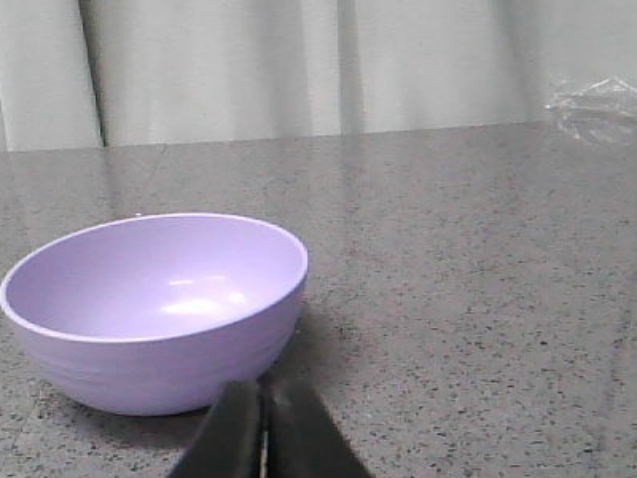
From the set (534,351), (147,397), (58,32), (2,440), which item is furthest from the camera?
(58,32)

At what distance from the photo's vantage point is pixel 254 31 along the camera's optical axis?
0.742m

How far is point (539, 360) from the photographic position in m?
0.370

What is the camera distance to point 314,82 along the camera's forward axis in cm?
76.2

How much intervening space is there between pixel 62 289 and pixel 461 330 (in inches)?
7.64

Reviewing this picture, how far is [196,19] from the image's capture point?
74.0 cm

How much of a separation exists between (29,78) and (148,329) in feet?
1.462

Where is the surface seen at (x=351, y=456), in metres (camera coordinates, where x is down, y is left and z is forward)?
(0.026, -0.004, 0.094)

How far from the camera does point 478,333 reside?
0.394m

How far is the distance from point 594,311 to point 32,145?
0.559m

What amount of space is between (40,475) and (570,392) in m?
0.219

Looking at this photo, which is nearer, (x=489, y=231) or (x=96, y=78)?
(x=489, y=231)

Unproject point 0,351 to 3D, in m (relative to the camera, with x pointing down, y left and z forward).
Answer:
(0.057, 0.160, 0.391)

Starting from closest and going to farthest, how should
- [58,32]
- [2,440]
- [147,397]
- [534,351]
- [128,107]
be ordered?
[147,397] < [2,440] < [534,351] < [58,32] < [128,107]

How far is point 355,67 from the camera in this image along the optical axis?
767 mm

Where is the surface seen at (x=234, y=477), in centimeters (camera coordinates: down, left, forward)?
(2.6, 0.9, 8.7)

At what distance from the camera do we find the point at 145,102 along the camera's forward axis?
76.5 centimetres

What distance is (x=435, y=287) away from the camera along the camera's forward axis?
44.5 centimetres

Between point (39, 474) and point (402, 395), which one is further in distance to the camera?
point (402, 395)

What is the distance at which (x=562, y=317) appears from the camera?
407mm

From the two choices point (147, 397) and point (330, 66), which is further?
point (330, 66)

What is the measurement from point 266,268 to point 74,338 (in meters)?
0.116

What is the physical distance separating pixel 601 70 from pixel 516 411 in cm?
54.0
